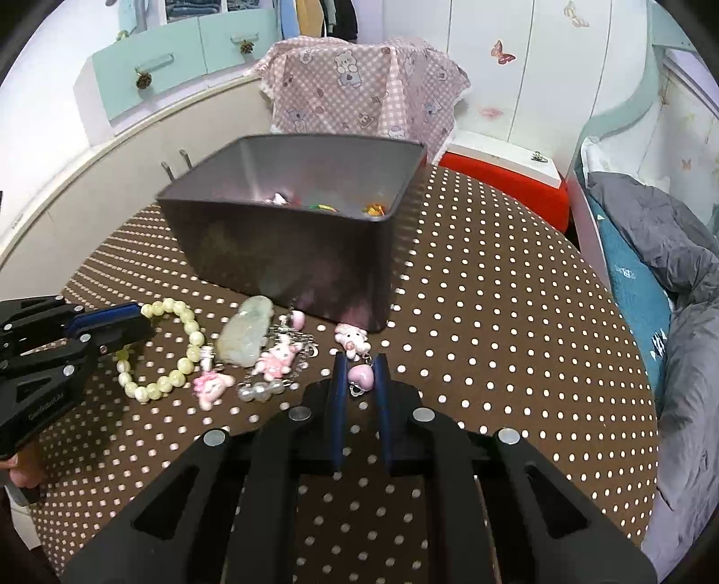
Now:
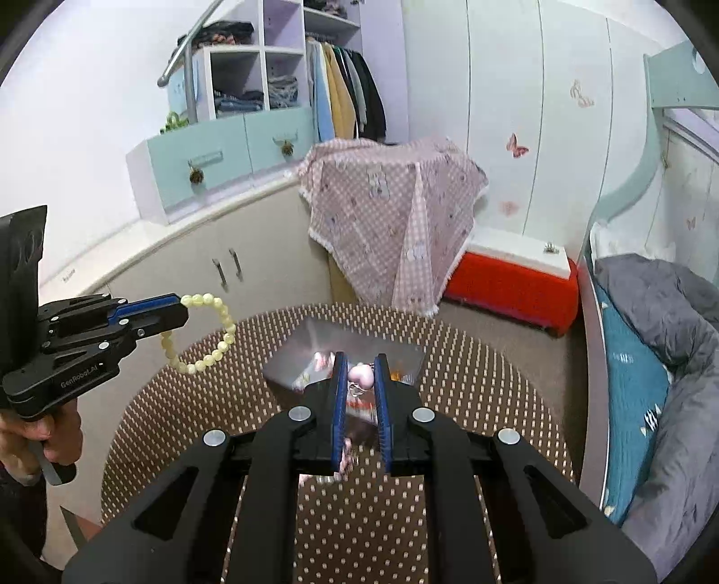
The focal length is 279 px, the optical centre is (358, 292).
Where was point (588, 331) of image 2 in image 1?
[581, 241]
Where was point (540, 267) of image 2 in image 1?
[528, 172]
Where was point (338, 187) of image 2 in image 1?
[303, 80]
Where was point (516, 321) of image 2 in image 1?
hidden
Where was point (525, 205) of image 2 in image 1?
[510, 112]
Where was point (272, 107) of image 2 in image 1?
[230, 9]
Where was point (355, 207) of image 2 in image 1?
[322, 98]
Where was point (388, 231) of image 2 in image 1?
[360, 119]
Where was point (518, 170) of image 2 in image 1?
[503, 77]
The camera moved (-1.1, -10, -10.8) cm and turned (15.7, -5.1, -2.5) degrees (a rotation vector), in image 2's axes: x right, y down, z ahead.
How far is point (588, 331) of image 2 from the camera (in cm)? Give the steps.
In image 1: (581, 241)
Lens distortion: too large to triangulate
Depth ≈ 86.2 cm
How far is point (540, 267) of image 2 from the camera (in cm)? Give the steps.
In image 1: (528, 172)
Lens distortion: too large to triangulate
Depth ≈ 112.1 cm
